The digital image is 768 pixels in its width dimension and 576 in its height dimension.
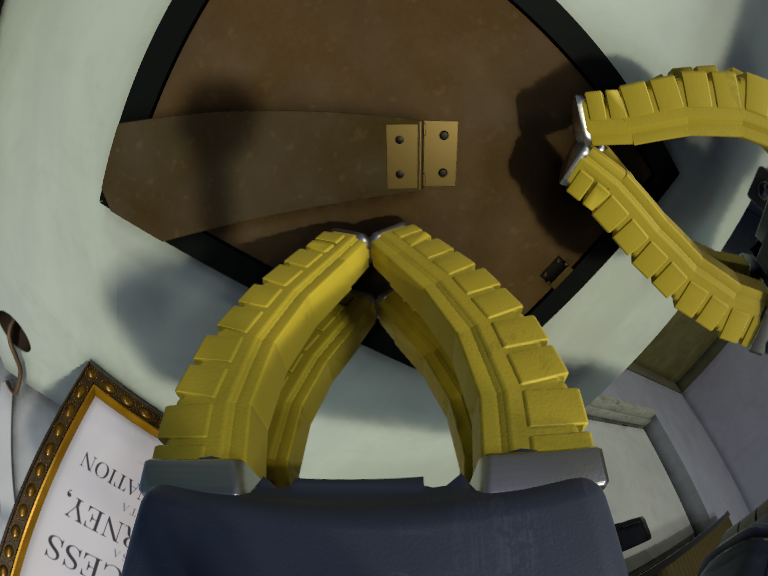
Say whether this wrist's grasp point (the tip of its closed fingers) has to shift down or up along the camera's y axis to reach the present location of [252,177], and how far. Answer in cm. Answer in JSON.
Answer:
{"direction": "up", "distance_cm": 3.9}

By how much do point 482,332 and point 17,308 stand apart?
1.185ft

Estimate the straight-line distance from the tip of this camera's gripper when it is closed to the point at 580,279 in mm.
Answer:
115

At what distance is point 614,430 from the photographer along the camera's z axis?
0.950m

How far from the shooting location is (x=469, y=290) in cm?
9.6

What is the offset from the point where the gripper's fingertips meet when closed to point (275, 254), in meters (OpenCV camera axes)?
(-0.046, -0.010, 0.005)

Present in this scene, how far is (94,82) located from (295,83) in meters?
0.115

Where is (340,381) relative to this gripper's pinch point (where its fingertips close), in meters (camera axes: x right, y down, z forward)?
(-0.025, 0.068, 0.075)

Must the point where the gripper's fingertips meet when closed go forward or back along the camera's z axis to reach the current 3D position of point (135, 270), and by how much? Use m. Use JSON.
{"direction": "forward", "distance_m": 0.019}

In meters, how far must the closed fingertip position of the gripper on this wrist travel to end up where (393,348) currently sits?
0.057

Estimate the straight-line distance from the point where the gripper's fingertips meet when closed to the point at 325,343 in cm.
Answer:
3.8

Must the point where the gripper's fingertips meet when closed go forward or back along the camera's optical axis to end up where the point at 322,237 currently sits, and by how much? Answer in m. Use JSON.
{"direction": "back", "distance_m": 0.018}

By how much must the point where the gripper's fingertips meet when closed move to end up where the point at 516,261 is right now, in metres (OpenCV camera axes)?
(0.071, -0.008, 0.014)

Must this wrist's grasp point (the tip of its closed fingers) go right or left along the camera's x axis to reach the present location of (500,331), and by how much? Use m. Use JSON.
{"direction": "right", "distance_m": 0.034}

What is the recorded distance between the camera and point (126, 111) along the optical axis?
0.105 meters

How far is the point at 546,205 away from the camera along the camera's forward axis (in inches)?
5.68

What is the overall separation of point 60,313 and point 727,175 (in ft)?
1.667

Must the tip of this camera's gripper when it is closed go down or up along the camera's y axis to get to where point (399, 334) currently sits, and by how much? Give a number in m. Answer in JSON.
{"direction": "down", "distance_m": 0.024}

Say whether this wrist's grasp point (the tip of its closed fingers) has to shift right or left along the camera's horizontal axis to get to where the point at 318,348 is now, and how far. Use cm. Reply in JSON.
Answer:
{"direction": "left", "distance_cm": 2.0}

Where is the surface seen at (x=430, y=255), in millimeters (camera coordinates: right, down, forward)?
(15, -11, 112)
